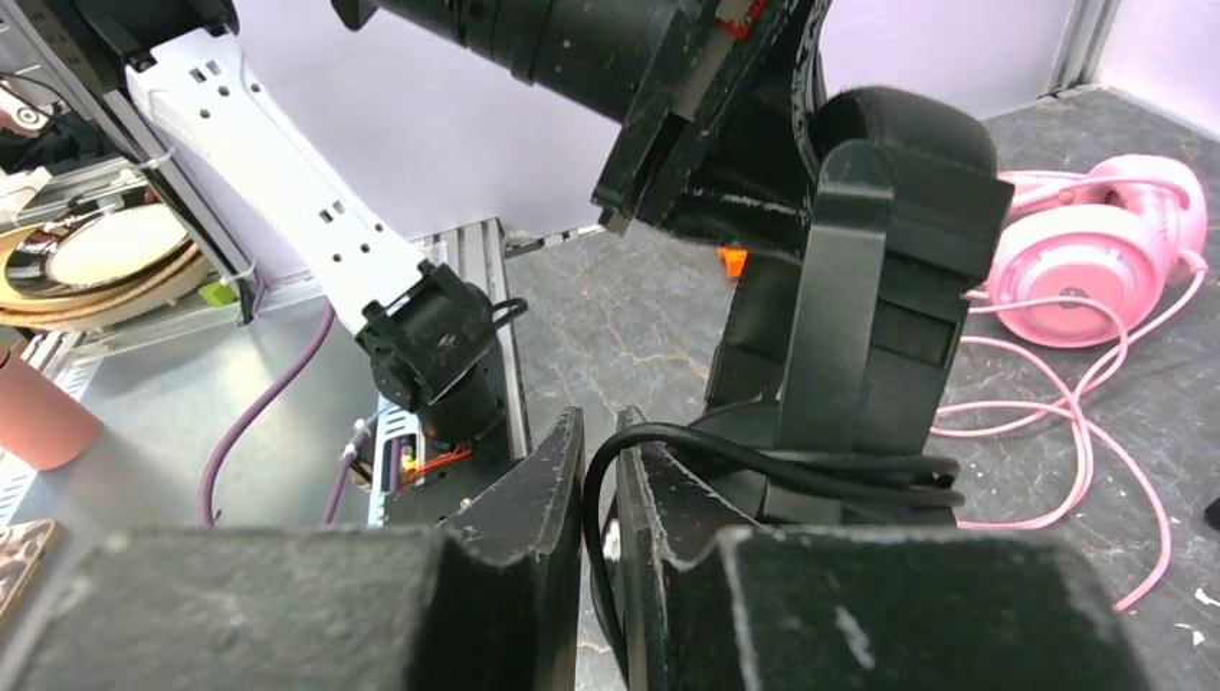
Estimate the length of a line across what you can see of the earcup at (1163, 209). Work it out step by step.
True span ~ 8.4 cm
Edge pixels: (1107, 160), (1203, 244)
Span in pixels = sqrt((1203 - 1107)**2 + (244 - 160)**2) = 128 px
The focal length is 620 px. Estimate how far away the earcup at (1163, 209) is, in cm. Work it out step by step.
Depth = focal length * true span / span in pixels = 620 * 8.4 / 128 = 40.7 cm
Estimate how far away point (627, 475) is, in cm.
10.5
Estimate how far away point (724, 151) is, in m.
0.202
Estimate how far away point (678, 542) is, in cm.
7.1
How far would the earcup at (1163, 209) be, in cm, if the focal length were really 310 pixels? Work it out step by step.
Depth = focal length * true span / span in pixels = 310 * 8.4 / 128 = 20.3 cm
